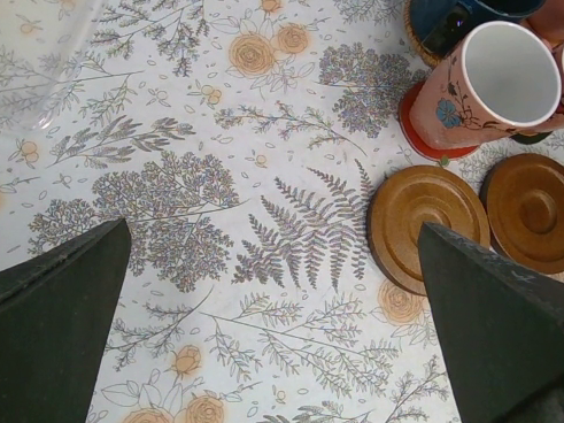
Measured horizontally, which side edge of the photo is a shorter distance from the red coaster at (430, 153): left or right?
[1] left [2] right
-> [2]
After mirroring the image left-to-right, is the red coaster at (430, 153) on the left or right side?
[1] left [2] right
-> [1]
